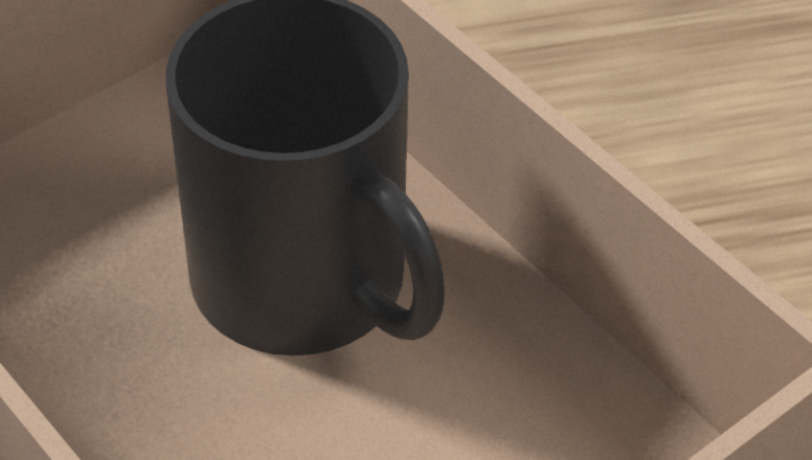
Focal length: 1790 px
the mug near <306, 213> z-depth: 55.1 centimeters
distance between the point at <397, 361> and the mug near <306, 213>: 7.8 centimeters
depth to the point at <321, 320>: 59.3 centimeters
estimated depth of the point at <247, 263>: 57.2 centimeters
the point at <512, 155> distance from the point at <321, 320>: 8.6 centimeters
